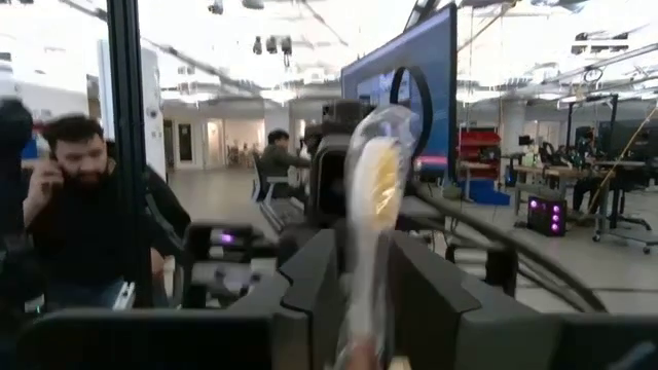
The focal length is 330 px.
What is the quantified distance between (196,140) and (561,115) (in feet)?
17.437

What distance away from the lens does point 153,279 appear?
22.90 inches

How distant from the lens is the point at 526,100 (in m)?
4.870

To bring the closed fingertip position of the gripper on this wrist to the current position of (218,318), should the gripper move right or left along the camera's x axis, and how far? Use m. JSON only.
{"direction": "left", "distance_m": 0.022}

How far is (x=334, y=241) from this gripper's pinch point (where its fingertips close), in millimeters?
17

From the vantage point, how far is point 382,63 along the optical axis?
42.60 inches

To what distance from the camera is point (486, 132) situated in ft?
16.455

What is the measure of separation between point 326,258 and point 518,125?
572.9cm

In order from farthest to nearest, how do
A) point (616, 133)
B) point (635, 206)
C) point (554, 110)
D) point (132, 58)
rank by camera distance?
point (554, 110)
point (635, 206)
point (616, 133)
point (132, 58)

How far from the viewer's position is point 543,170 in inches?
183.74

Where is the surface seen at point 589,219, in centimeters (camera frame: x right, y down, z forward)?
(350.9, 45.2, 443.7)

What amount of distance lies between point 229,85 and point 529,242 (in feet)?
14.477

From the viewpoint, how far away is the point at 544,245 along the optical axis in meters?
3.857

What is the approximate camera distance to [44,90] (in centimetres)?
422.6

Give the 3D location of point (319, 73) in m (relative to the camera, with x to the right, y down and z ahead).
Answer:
(-0.136, -1.597, 4.726)

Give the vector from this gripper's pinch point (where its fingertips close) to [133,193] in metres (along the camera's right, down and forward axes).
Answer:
(-0.333, -0.006, 0.436)

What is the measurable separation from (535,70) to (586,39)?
64.4 centimetres

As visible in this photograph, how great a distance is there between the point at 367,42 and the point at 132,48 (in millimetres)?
3808

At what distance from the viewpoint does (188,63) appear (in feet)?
14.517

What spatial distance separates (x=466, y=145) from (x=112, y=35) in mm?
5164

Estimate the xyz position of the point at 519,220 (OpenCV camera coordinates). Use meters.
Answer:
(2.748, 0.498, 4.765)

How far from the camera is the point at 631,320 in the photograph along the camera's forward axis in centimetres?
3.4

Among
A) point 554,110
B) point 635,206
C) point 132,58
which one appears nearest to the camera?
point 132,58

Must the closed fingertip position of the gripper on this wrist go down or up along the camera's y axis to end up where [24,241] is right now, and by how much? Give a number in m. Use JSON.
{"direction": "down", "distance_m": 0.082}

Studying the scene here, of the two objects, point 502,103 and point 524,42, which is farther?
point 502,103

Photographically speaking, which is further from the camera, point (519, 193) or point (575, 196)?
point (519, 193)

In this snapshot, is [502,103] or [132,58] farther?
[502,103]
